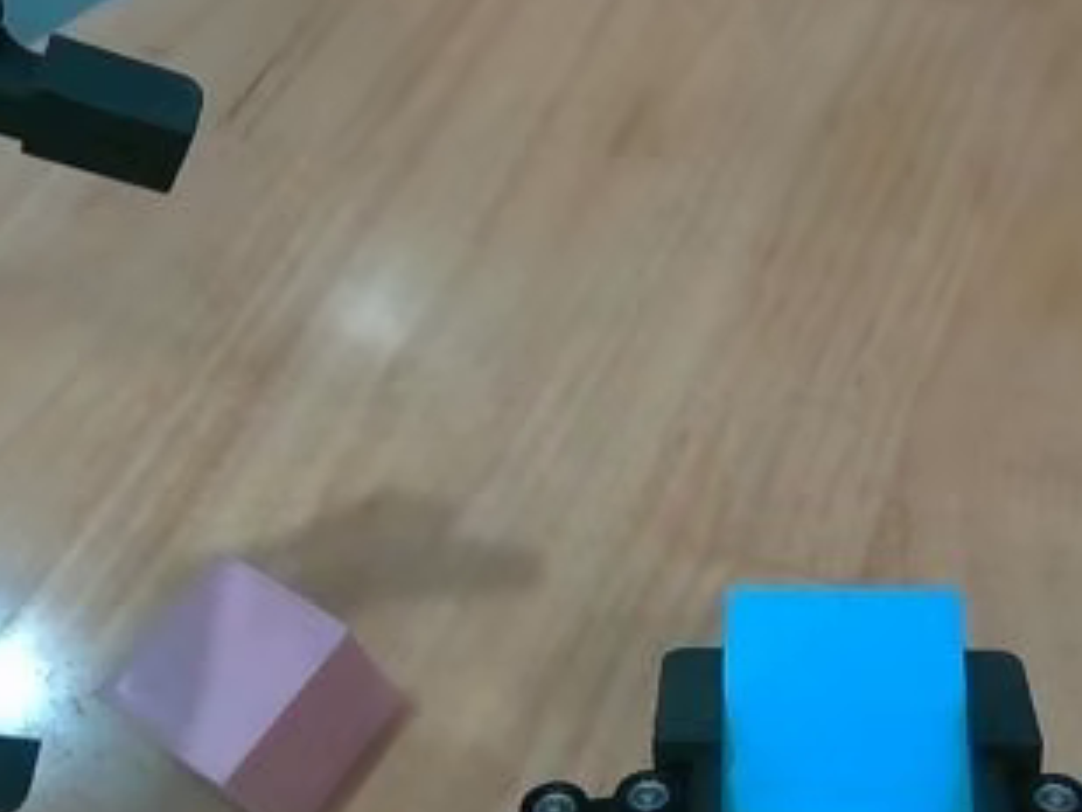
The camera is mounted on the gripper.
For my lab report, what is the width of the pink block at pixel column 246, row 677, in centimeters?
4
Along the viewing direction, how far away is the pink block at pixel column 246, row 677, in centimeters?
22
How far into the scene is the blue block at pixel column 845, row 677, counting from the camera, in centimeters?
15
